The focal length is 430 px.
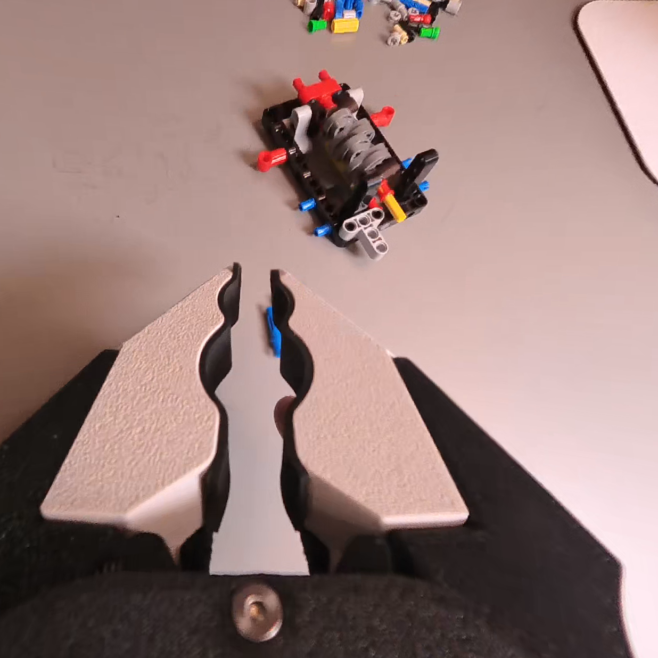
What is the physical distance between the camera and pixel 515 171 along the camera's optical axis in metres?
0.269

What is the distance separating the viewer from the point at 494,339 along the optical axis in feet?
0.755

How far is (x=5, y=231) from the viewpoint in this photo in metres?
0.182

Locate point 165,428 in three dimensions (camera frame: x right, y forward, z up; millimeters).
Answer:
(-30, 74, -18)

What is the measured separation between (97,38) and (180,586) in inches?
11.65

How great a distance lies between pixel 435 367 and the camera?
0.713ft

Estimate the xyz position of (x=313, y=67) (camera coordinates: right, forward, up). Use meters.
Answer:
(-0.011, 0.259, 0.162)

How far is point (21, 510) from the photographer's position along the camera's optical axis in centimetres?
5.8

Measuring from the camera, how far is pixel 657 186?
11.44 inches

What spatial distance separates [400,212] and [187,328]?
145mm

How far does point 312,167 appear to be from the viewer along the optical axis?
0.233 m

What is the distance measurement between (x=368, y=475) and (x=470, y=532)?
1.6 cm

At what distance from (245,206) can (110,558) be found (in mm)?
189

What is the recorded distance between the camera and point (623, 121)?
299mm

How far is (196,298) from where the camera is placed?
109 mm

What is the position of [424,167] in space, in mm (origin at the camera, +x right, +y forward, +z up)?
(42, 208, 76)
